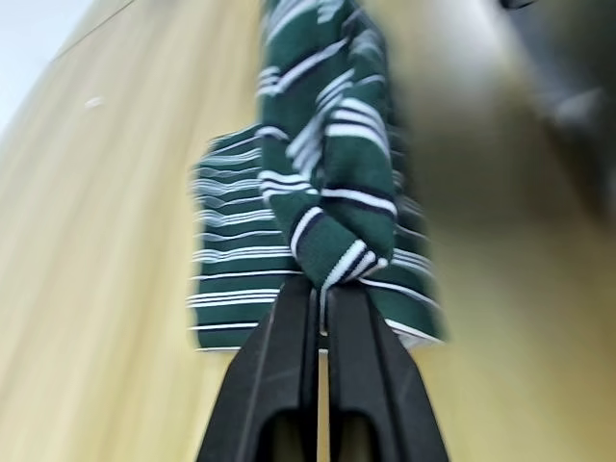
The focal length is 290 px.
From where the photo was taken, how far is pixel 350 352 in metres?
0.061

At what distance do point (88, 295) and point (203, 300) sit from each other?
0.521 feet

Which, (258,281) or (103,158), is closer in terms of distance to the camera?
(258,281)

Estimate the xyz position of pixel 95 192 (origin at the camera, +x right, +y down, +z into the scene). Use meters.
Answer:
(-0.265, -0.070, 0.355)

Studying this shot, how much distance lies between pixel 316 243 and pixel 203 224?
17.3cm

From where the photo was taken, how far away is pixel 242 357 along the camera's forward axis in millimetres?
62

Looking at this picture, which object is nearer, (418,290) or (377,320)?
(377,320)

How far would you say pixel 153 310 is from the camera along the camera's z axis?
0.237 m

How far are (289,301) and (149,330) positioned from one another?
0.670 ft

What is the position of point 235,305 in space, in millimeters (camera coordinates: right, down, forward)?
(-51, 36, 189)

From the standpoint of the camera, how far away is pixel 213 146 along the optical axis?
0.301 metres

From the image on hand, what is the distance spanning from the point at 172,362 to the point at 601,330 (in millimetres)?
246

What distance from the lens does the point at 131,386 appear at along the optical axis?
21.2cm

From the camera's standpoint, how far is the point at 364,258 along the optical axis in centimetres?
8.0

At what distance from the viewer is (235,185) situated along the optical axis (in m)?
0.243

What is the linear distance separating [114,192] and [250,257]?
246 mm

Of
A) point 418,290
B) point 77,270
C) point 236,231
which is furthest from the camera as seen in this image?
point 77,270

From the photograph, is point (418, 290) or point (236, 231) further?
point (236, 231)

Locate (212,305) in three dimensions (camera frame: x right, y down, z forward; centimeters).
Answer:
(-6.8, 3.7, 19.5)

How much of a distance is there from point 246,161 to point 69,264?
23.2cm

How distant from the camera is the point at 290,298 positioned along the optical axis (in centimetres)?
7.5

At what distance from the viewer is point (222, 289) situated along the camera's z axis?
7.77 inches

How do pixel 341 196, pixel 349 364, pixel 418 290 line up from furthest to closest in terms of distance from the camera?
pixel 418 290, pixel 341 196, pixel 349 364
